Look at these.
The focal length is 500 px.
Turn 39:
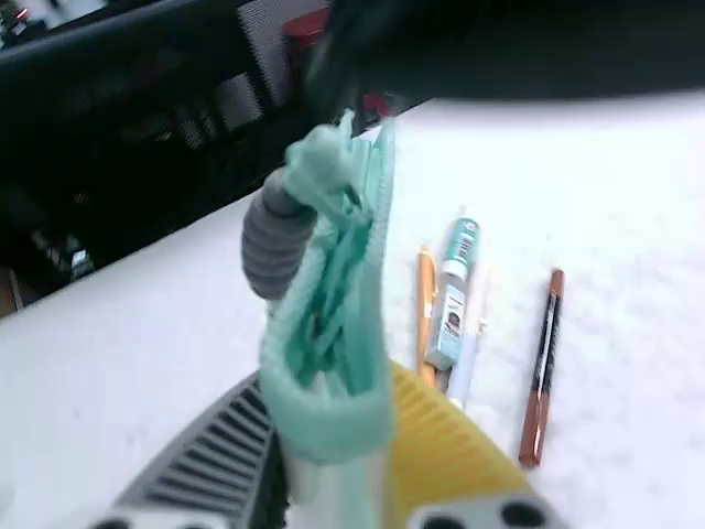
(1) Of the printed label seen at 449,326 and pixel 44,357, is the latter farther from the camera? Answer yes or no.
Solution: Yes
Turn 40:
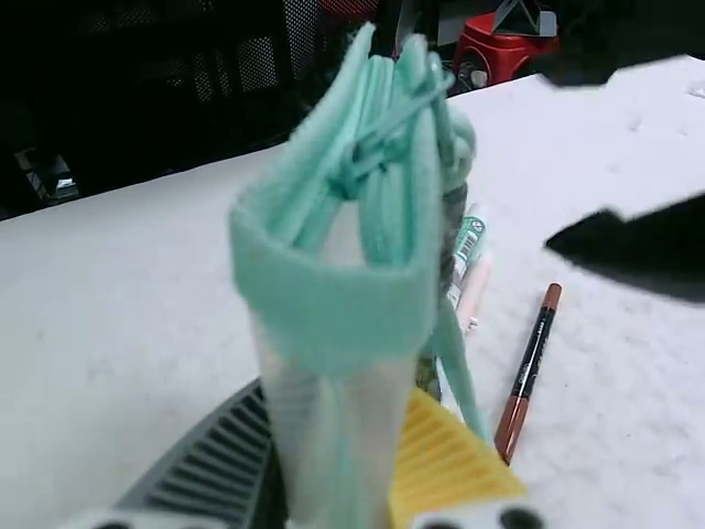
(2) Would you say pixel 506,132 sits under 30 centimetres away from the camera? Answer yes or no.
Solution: No
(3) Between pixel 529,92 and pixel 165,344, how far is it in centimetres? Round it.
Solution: 49 centimetres
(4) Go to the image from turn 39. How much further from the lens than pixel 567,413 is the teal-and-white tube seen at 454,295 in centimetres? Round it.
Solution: 7 centimetres
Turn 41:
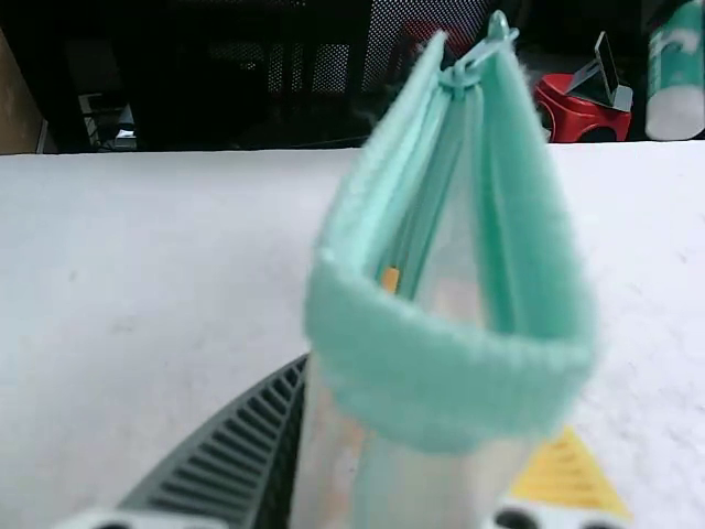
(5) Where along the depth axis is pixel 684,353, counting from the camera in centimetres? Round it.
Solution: 35 centimetres
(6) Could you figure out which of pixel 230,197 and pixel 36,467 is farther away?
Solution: Pixel 230,197
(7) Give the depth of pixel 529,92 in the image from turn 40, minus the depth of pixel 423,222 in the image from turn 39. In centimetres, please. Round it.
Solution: 14 centimetres
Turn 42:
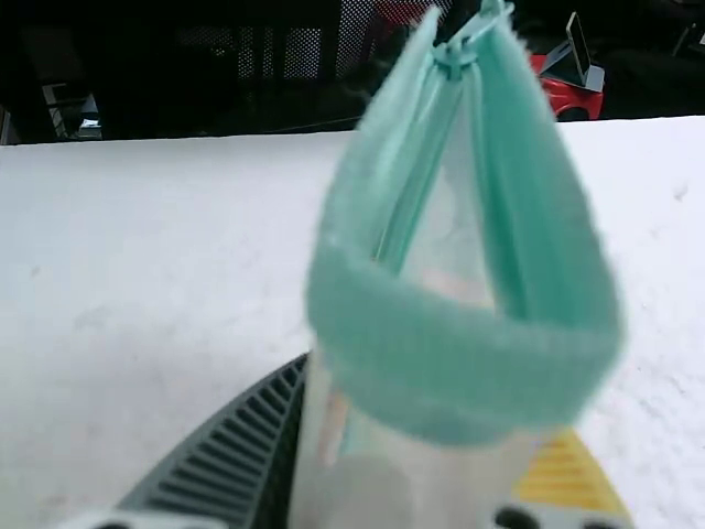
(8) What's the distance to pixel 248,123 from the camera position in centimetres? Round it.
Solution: 70 centimetres
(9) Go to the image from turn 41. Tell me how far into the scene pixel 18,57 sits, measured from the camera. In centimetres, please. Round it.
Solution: 136 centimetres
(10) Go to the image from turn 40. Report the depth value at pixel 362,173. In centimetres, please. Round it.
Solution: 9 centimetres
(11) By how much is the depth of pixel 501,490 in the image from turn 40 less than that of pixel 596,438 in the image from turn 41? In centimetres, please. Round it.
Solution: 21 centimetres
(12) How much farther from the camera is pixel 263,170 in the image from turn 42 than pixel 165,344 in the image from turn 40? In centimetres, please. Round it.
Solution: 9 centimetres
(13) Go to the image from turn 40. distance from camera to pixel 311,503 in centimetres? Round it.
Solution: 9 centimetres
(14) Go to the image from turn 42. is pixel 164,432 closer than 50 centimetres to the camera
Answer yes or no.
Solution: Yes
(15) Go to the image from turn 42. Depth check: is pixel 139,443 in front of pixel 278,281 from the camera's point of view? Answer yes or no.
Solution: Yes
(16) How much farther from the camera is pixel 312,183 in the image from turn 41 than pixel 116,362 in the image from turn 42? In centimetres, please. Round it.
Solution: 16 centimetres
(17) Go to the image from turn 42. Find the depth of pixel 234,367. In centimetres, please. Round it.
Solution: 29 centimetres
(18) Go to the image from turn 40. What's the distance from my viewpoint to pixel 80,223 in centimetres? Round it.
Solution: 47 centimetres
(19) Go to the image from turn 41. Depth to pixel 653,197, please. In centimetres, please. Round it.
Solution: 49 centimetres
